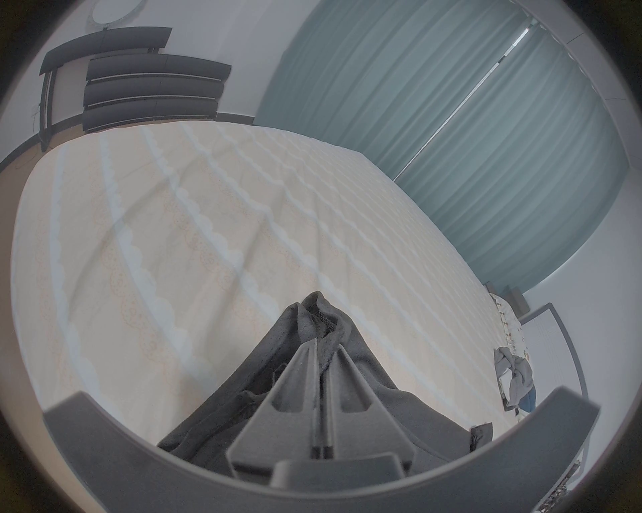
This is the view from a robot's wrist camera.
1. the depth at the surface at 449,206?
roughly 113.7 cm
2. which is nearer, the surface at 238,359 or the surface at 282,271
the surface at 238,359
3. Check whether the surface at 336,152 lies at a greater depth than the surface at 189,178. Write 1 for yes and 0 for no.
1
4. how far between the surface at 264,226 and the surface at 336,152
roughly 64.2 cm
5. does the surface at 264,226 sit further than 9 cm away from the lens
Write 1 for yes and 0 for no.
1
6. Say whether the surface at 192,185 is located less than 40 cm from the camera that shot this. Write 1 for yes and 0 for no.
1
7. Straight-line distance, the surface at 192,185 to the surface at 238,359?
roughly 20.7 cm
